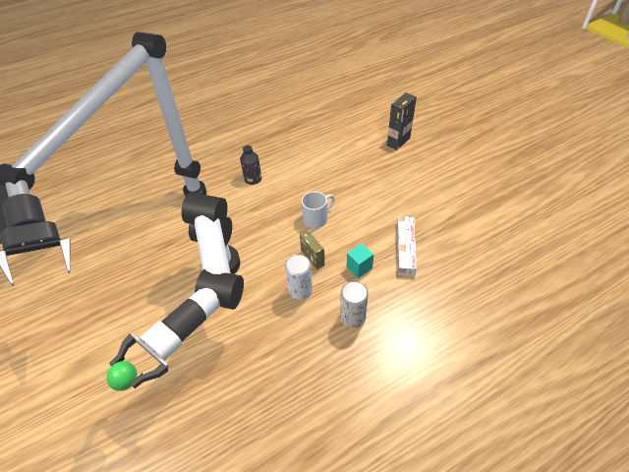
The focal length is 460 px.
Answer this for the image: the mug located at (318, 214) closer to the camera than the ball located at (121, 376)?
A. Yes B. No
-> B
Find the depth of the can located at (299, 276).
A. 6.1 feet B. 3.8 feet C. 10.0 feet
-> B
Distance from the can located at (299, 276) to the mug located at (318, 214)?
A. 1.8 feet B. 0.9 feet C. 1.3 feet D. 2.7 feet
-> B
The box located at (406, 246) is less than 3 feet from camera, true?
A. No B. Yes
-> A
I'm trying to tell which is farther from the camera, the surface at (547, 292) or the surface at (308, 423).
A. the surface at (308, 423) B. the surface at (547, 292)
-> B
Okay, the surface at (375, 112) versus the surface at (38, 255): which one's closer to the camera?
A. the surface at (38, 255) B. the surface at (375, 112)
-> A
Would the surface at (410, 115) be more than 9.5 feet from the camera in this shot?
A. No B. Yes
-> A
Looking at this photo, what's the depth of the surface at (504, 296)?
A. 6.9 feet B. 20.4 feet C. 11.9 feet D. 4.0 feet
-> D
